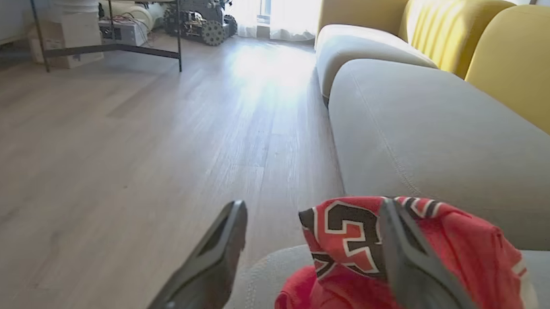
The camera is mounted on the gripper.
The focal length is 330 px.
Of the wheeled machine located at [209, 15] and point [110, 37], the one nearer the lens is point [110, 37].
The scene depth at point [377, 172] is 75 cm.
Relative to the camera, point [299, 193] sits at a depth of 119 cm.
The wheeled machine located at [209, 15] and point [125, 156] are 239 cm apart.
Straight-line distance, point [150, 138] to point [105, 58]: 137 cm.
